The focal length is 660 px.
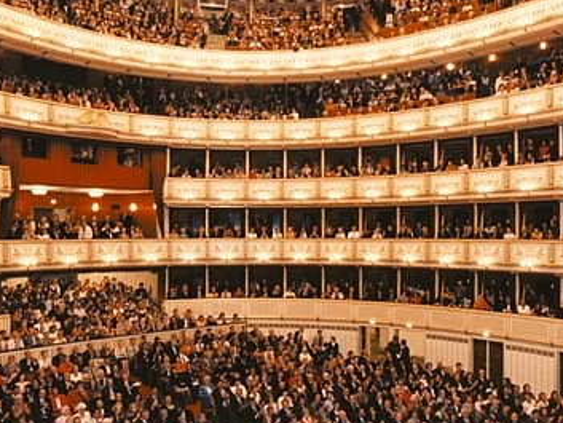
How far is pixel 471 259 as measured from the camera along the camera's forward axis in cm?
2056

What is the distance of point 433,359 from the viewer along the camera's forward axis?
21726mm

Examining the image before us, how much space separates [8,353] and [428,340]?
1275 centimetres

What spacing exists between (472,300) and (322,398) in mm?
8439

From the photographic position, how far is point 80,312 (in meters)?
22.3

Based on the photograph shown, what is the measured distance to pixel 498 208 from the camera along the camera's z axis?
2195cm

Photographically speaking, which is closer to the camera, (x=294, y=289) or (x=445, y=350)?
(x=445, y=350)

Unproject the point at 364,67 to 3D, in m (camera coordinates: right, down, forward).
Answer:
(3.07, -5.29, 24.40)

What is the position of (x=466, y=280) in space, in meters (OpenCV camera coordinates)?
(6.33, 2.35, 22.19)

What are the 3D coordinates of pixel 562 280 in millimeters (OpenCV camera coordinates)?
(8289, 2024, 18902)

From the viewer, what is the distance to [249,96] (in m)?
28.2

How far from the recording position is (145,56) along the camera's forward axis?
2514 cm

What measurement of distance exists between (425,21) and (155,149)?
1123 cm

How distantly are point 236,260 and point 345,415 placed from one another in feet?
40.8

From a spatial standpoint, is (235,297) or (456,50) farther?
(235,297)

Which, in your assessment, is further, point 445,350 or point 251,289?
point 251,289

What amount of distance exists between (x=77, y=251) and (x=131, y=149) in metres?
5.05

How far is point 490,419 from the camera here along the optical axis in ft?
44.7

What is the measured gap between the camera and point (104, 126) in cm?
2382

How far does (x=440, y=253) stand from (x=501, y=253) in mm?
2427

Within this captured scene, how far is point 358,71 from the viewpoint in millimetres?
24733
